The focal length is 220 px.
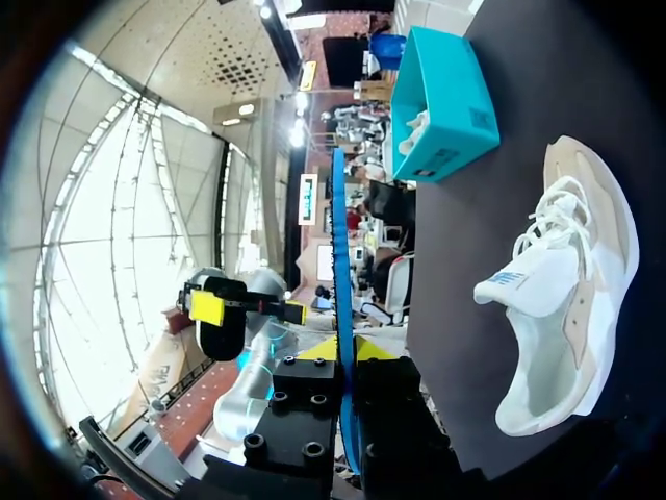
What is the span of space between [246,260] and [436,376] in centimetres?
712.1

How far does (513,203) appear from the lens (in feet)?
0.881

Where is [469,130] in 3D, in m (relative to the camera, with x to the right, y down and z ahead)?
(0.200, -0.206, 0.275)

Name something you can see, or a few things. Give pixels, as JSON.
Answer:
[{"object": "insole", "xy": [340, 240]}, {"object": "shoe", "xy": [562, 282]}]

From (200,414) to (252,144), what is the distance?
6.734 meters

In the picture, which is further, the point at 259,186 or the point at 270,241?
the point at 270,241

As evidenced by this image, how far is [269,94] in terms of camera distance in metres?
4.900

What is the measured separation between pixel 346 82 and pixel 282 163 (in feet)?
10.858

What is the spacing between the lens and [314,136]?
6325mm

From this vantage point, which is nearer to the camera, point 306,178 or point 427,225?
point 427,225

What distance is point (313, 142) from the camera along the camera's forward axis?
6374mm

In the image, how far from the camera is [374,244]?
2865 mm

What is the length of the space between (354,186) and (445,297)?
5807 mm

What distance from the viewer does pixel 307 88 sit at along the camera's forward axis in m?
4.688

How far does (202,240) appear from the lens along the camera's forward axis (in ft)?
16.703

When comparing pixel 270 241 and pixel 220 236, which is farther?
pixel 270 241

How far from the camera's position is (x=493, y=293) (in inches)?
4.34

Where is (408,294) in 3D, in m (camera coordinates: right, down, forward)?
(0.431, 0.269, 1.496)
